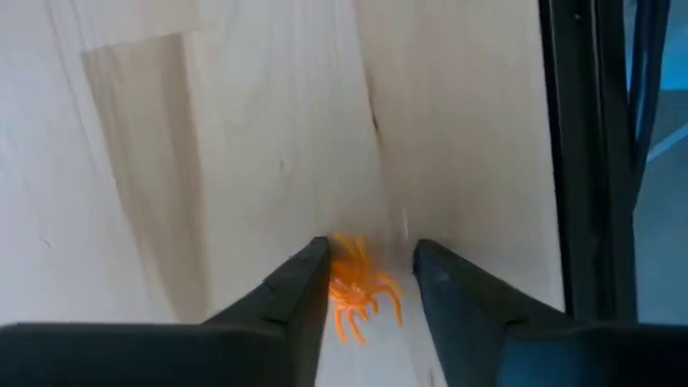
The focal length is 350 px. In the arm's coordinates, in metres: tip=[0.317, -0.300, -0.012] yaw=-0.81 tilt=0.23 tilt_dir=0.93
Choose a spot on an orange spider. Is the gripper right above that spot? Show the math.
Orange spider: pixel (357, 281)
Going straight down, the gripper lands at: (378, 257)
Error right in the picture: about -0.007 m
Error up in the picture: about -0.006 m
Picture right, in the arm's axes = (cos(yaw), sin(yaw)) = (cos(-0.81), sin(-0.81)) = (0.689, -0.724)
Picture up, in the arm's axes = (-sin(yaw), cos(yaw)) = (0.724, 0.689)
Move = error right * picture right + error up * picture up = -0.007 * (0.689, -0.724) + (-0.006) * (0.724, 0.689) = (-0.009, 0.001) m
New position = tip + move = (0.317, -0.300) + (-0.009, 0.001) = (0.308, -0.299) m
Distance to move = sqrt((-0.009)^2 + 0.001^2) = 0.009 m
Lined up (within 0.02 m)? 0.009 < 0.02, so yes
